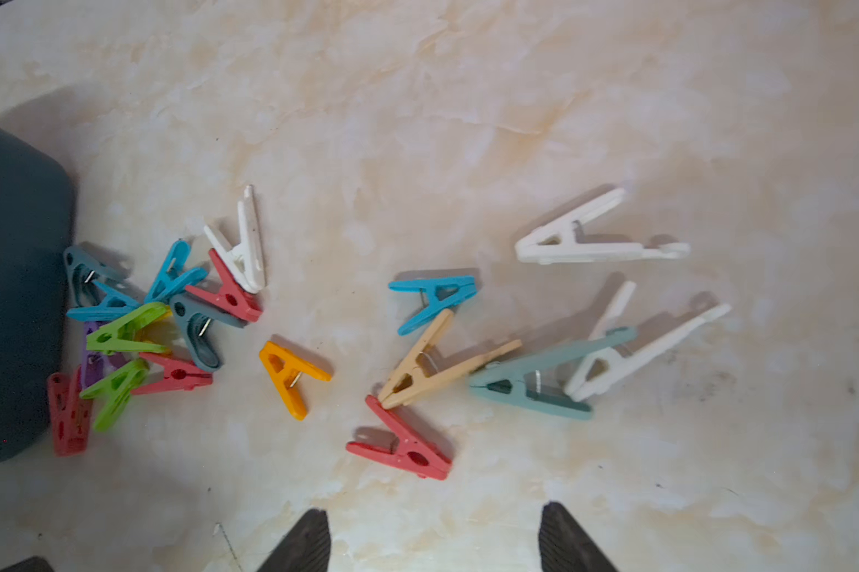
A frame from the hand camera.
Input: Reading the image from its top edge downward, does the red clothespin at (416, 455) come after the orange clothespin at (284, 365)? Format: JSON
Output: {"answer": "yes"}
Input: If you stuck a marker halfway between the red clothespin at (416, 455) and the orange clothespin at (284, 365), which side of the marker would the red clothespin at (416, 455) be on, left or right? Format: JSON
Output: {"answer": "right"}
Input: If the image were wrongly displayed as its mirror image, which way would one look from the red clothespin at (416, 455) to find the orange clothespin at (284, 365), left or right? Format: JSON
Output: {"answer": "right"}
Input: Sweeping upward from the bottom border of the picture, would the orange clothespin at (284, 365) be reached before the red clothespin at (416, 455)? Format: JSON
Output: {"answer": "no"}
